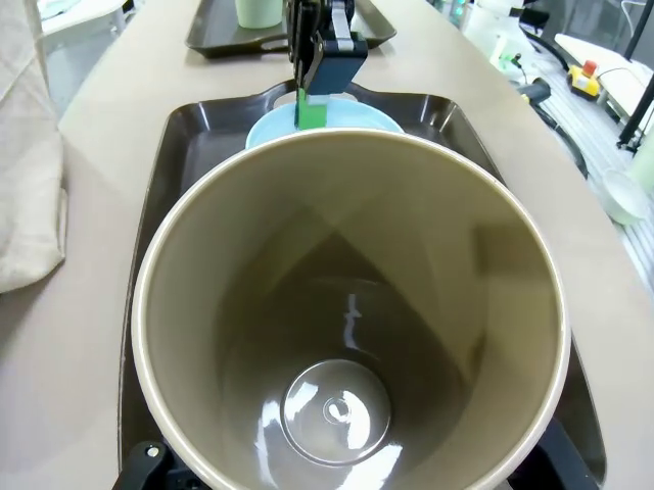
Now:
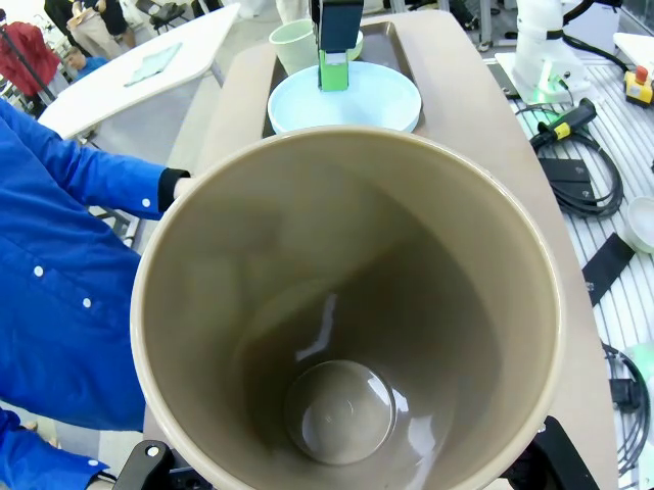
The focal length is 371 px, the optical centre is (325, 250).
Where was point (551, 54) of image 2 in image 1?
[507, 32]
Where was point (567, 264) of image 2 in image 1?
[592, 207]
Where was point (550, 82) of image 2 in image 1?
[501, 60]
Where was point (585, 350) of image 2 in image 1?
[636, 300]
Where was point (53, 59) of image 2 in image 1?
out of view
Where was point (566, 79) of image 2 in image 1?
[518, 59]
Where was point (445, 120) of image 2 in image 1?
[418, 54]
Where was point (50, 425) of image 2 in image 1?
out of view
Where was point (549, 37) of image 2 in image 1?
[511, 13]
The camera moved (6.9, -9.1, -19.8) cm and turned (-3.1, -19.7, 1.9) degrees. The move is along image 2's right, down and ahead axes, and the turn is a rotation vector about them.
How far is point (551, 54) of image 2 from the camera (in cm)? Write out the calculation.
Same point in image 1: (507, 32)
Lens distortion: too large to triangulate
Estimated depth ~ 66.2 cm
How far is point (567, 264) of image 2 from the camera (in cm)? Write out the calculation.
Same point in image 1: (592, 207)
Lens distortion: too large to triangulate
Estimated depth ~ 40.3 cm
